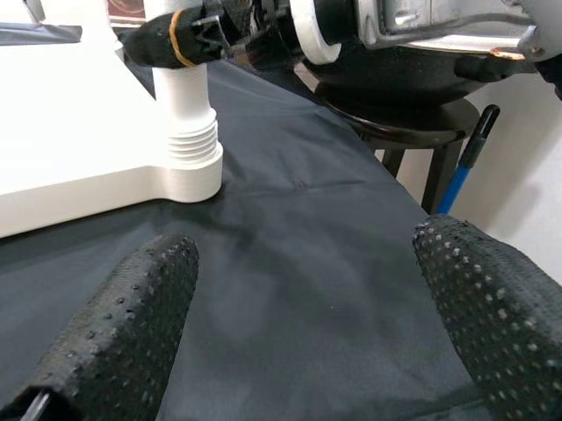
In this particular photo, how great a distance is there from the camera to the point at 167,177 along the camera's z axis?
11.25 inches

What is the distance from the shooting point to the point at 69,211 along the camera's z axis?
0.269 m

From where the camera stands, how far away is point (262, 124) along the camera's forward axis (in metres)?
0.440

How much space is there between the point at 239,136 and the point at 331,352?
0.275 metres

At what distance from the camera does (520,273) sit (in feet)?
0.230

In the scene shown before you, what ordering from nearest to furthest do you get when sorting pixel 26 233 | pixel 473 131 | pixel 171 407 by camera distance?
pixel 171 407 < pixel 26 233 < pixel 473 131

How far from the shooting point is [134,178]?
279 millimetres

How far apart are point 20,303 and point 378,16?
267mm

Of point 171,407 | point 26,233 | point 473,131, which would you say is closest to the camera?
point 171,407

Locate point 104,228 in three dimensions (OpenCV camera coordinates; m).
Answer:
(-0.140, 0.014, 0.271)

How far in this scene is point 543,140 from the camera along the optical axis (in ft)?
2.046

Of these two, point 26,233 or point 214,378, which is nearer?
point 214,378

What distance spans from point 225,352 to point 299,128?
0.299m

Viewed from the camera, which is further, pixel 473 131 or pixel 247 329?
pixel 473 131

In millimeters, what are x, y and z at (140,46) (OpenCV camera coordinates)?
(-97, -111, 237)

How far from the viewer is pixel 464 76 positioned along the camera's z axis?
433 millimetres

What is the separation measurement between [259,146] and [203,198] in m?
0.114

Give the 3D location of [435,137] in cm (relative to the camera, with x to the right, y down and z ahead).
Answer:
(22.8, -11.0, 53.1)

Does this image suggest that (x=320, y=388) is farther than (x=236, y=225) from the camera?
No

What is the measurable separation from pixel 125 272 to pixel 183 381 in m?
0.147

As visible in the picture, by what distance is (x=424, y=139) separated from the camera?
1.746 feet

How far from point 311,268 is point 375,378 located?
0.088 m

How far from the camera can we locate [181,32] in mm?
214
